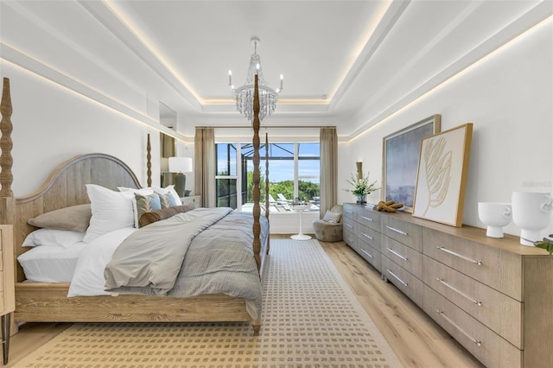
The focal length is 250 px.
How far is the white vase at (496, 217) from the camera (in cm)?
177.0
